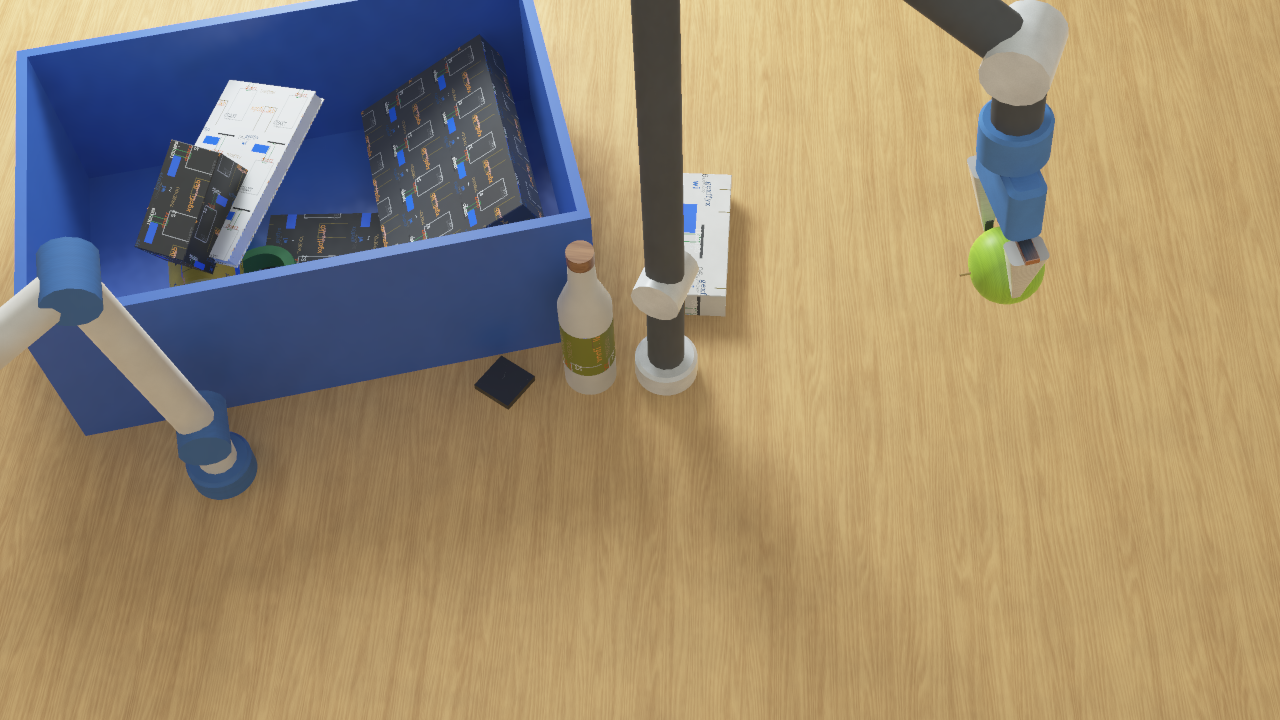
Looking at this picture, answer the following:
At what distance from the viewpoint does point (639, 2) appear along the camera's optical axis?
1238mm

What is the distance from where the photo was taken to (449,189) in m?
1.754

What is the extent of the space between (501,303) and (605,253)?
0.207 m

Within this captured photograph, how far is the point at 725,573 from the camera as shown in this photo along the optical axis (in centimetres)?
159.2

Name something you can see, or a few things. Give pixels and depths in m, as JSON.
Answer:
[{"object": "bottle", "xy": [586, 324], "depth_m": 1.603}, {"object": "tile", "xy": [504, 382], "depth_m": 1.721}]

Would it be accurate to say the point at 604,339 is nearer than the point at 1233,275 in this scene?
Yes

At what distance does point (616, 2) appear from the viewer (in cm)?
207.1

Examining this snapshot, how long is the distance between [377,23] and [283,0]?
0.348 metres

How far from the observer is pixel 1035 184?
3.975 ft

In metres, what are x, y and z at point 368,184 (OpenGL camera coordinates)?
(-0.345, 0.223, -1.896)

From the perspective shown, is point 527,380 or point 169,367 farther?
point 527,380

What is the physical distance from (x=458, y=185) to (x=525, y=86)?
0.260 meters

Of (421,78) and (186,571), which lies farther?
(421,78)

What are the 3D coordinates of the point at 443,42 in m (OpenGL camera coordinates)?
(-0.244, 0.394, -1.855)

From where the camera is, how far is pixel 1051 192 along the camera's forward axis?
1.868 meters

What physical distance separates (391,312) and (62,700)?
0.524m

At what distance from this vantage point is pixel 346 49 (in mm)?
1829

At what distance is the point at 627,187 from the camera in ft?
6.194
